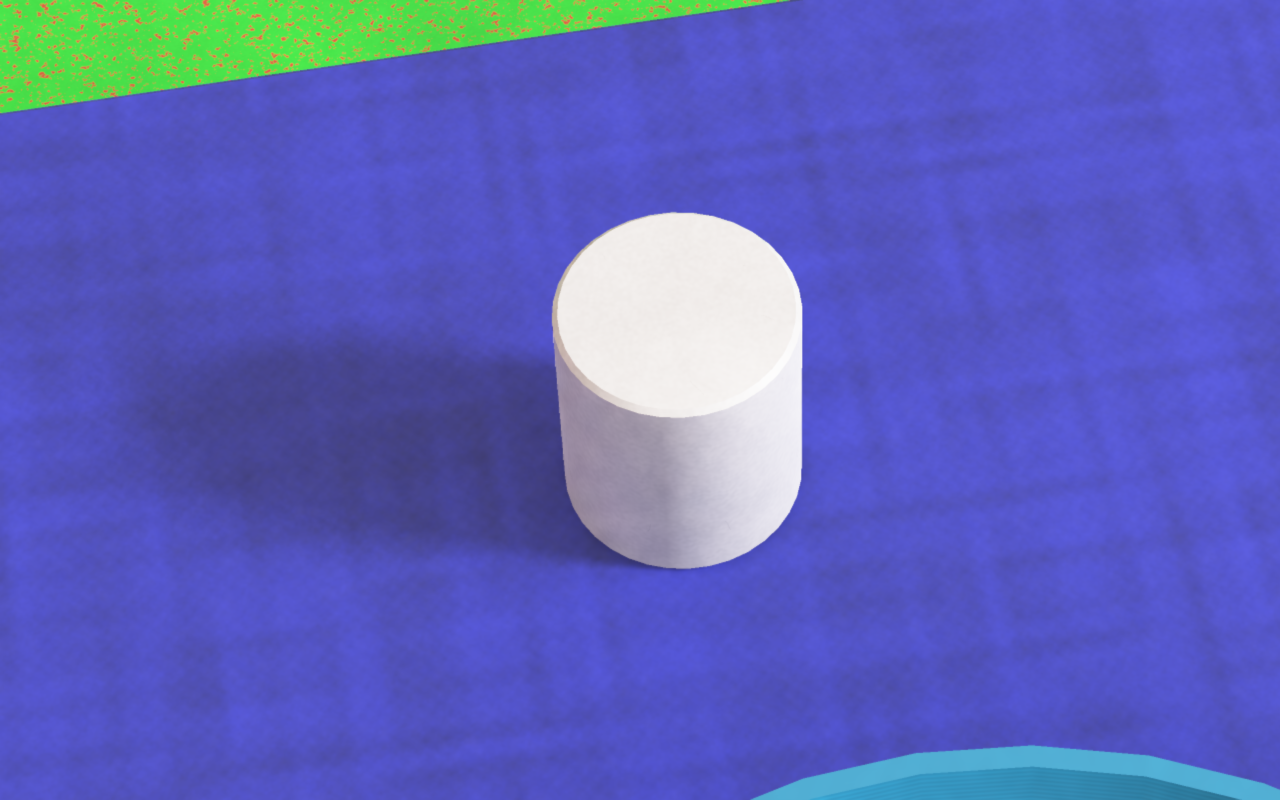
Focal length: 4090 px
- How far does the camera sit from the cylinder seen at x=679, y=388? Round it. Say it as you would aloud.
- twenty-two inches
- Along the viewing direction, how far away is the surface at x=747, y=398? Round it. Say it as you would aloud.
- twenty-one inches
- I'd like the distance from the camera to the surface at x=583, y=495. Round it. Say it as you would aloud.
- twenty-three inches
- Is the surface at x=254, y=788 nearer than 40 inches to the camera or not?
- yes
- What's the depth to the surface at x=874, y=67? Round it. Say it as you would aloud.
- twenty-five inches
